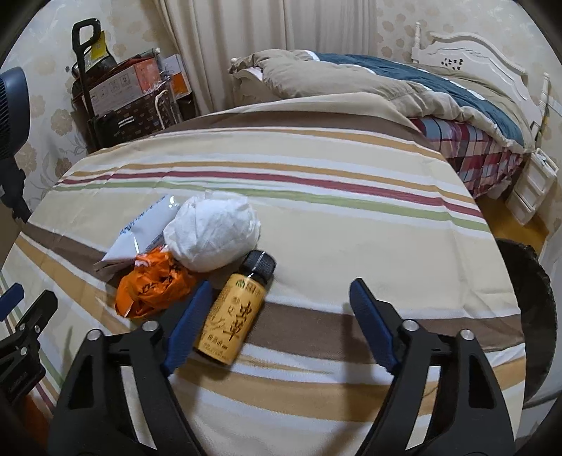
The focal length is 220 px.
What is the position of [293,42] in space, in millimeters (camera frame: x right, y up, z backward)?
(98, 1582, -1356)

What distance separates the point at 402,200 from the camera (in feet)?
0.588

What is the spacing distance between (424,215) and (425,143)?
17.0 centimetres

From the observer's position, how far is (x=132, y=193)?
8.65 inches

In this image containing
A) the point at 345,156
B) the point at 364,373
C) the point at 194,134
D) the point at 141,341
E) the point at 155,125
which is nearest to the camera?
the point at 141,341

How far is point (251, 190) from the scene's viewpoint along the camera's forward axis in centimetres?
20.0

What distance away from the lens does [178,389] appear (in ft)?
0.294

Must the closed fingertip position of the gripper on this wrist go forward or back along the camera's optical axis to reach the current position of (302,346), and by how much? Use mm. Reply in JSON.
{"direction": "back", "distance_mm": 20}

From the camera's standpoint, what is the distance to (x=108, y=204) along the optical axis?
211 millimetres

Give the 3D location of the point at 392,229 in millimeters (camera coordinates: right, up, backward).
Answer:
(90, -2, -158)

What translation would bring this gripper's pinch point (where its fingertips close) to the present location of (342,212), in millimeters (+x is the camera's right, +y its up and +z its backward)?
(49, 48, -45)

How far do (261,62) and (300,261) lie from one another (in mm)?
926

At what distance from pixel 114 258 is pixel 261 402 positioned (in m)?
0.140

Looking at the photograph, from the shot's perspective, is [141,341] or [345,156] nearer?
[141,341]

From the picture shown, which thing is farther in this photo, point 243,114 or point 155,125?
point 155,125

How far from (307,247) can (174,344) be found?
0.111 m

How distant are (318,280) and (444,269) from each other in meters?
0.100

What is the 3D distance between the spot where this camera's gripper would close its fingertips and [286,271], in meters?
0.015

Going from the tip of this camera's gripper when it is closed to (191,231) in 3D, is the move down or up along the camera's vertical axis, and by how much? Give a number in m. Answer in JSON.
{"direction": "up", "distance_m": 0.034}

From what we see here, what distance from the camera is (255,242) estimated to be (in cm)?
13.3

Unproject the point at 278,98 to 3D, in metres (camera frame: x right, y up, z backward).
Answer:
(-0.010, 0.361, -0.532)

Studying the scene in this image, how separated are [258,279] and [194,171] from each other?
0.559 feet

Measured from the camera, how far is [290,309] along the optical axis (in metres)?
0.125

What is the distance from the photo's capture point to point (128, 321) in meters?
0.117

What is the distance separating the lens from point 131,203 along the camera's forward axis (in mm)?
205

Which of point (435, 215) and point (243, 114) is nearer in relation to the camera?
point (435, 215)

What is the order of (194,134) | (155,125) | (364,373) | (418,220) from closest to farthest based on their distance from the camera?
1. (364,373)
2. (418,220)
3. (194,134)
4. (155,125)
